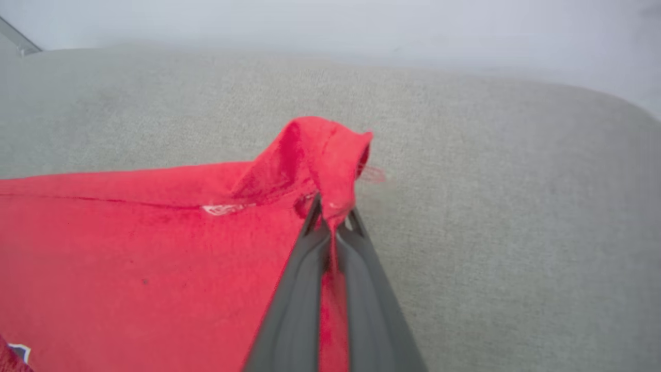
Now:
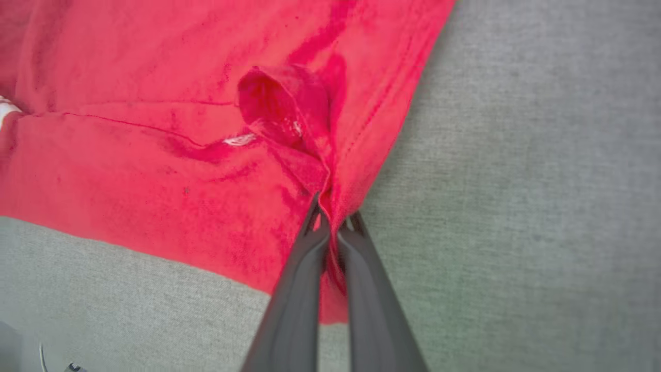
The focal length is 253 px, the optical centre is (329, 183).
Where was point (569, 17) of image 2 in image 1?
[446, 283]
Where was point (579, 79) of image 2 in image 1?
[448, 324]
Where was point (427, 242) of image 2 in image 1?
out of view
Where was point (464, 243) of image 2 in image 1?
out of view
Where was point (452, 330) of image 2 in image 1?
out of view
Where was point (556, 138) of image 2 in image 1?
[434, 360]
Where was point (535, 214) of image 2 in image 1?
out of view
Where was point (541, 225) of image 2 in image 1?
out of view
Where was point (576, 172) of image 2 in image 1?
out of view
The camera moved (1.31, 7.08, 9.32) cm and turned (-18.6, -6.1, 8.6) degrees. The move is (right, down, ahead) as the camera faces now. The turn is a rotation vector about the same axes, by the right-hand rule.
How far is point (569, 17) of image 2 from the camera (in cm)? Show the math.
Same point in image 1: (446, 283)
Lens distortion: too large to triangulate
Estimated depth: about 10.4 cm
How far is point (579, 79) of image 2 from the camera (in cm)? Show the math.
Same point in image 1: (448, 324)
Lens distortion: too large to triangulate
Estimated depth: about 10.2 cm
